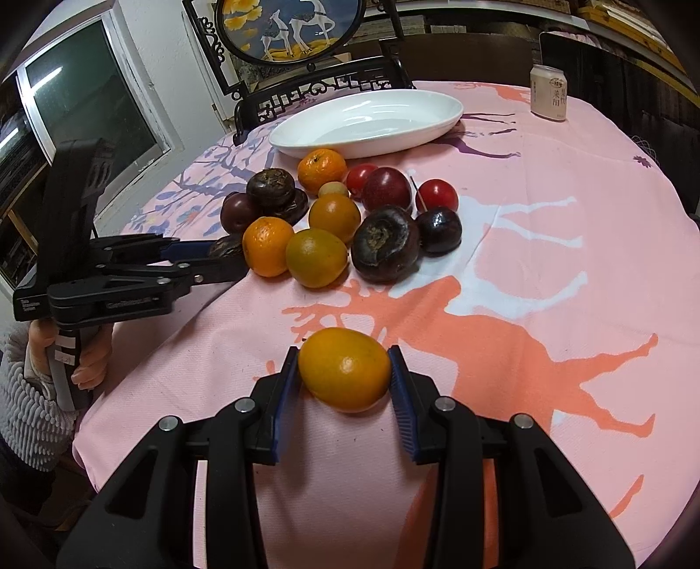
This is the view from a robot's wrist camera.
**How wide do my fingers need to spread to hold the dark wrinkled fruit at (385, 250)? Tell me briefly.**
Maybe 43 millimetres.

**What's the camera depth reading for the tomato at (436, 192)? Tell me briefly.**
Close to 162 millimetres.

**Farther one, the white plate at (372, 123) or the dark wrinkled fruit at (385, 250)? Answer in a sentence.**
My answer is the white plate.

**How far apart are the tomato at (436, 192) and the white plate at (372, 123) in real space, point to point? Tell me briefly.**
237 millimetres

